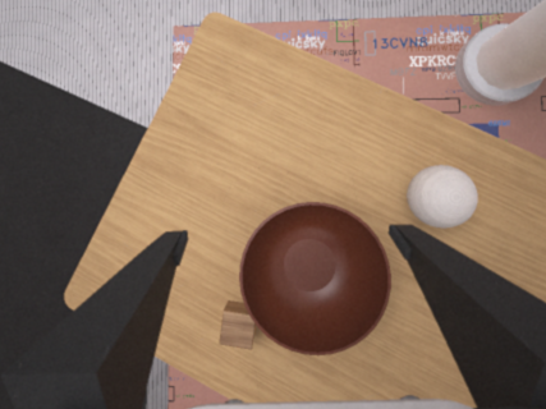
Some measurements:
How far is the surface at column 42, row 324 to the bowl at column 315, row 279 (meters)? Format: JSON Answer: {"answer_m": 0.601}
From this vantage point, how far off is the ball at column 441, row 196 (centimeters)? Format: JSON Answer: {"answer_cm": 34.7}
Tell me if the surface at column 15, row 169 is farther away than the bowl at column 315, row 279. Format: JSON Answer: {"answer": true}
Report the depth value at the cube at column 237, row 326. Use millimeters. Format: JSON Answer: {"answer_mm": 388}
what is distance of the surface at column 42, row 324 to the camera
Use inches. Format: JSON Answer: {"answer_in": 27.5}
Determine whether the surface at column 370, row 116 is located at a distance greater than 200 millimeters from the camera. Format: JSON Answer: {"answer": true}
